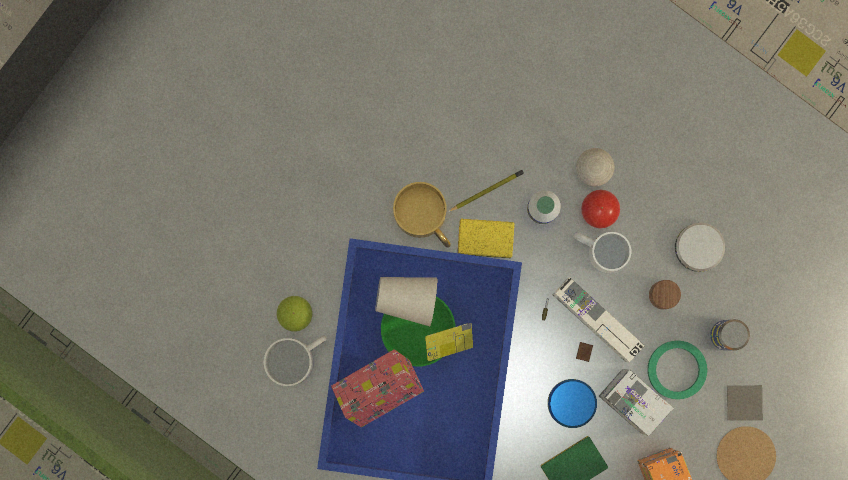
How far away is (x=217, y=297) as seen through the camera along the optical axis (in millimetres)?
4404

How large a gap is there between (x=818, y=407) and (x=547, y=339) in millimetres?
488

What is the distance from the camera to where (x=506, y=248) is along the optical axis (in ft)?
14.333

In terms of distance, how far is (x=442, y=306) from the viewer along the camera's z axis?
4382mm

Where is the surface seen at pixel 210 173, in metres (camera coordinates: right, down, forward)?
(-0.374, -0.117, 4.414)

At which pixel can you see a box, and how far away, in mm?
[377, 388], 4289 mm

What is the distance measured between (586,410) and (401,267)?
407mm

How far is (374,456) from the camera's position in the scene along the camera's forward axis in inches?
172.81

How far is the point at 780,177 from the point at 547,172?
1.341ft

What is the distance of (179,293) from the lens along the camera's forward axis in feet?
14.451

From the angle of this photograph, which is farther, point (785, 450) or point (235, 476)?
point (235, 476)

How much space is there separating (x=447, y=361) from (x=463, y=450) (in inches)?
6.20

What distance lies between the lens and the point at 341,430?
14.407 ft

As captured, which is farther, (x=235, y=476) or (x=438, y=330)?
(x=235, y=476)

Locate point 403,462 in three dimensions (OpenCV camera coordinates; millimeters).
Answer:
(-36, 388, 4389)

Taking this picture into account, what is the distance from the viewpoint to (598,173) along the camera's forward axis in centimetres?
435.0

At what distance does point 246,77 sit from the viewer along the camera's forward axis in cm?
442.1

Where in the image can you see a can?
[700, 247]
